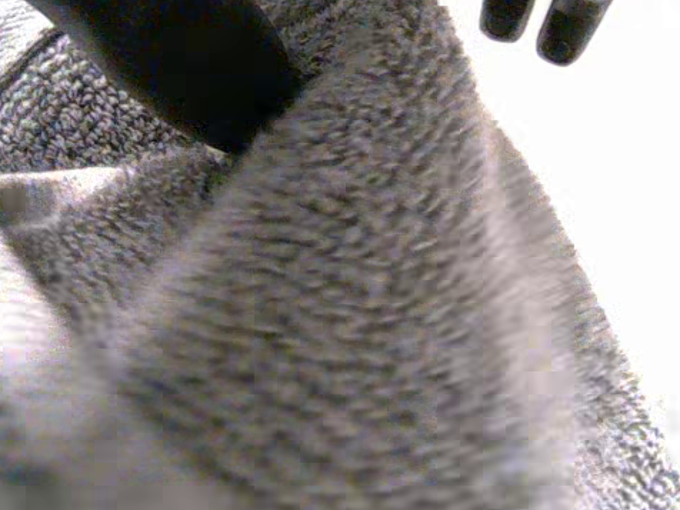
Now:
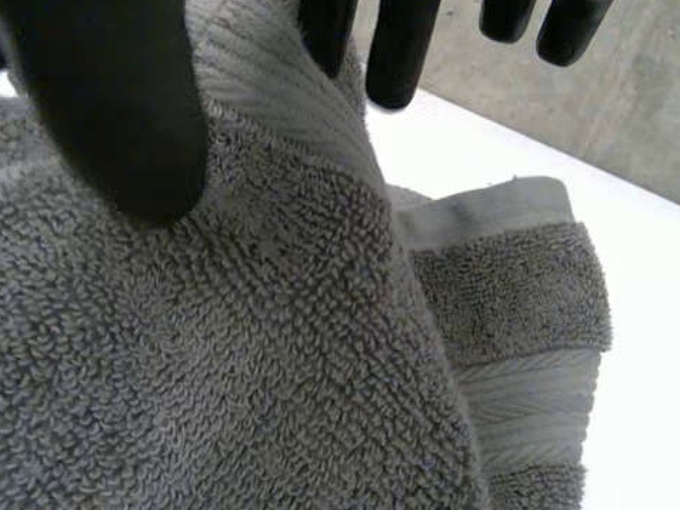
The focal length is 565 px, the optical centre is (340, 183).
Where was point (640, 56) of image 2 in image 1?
out of view
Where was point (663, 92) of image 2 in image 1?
out of view
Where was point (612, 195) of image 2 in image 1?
out of view
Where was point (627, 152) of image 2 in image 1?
out of view
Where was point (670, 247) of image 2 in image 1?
out of view
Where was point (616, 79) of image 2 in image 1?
out of view
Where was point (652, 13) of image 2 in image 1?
out of view
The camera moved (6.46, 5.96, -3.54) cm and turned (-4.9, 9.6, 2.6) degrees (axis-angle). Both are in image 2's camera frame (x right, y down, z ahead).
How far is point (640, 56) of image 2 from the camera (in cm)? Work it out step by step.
Match in image 1: out of view, so can't triangulate
Depth ≈ 56.3 cm
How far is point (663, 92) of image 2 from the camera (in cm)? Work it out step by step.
Match in image 1: out of view, so can't triangulate
Depth ≈ 55.5 cm
